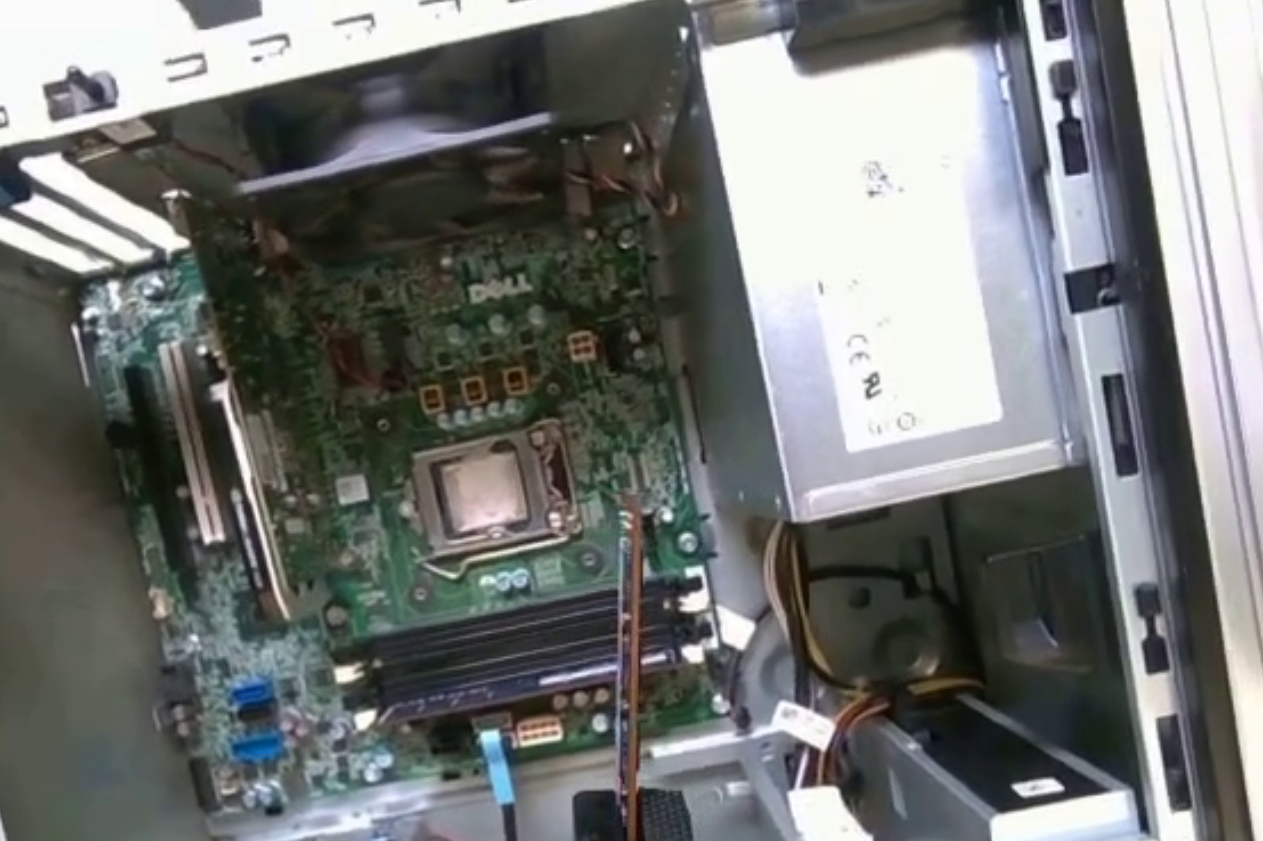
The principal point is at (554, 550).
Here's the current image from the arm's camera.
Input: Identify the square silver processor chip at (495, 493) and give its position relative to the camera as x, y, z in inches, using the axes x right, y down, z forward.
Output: [-1.0, -0.9, 15.2]
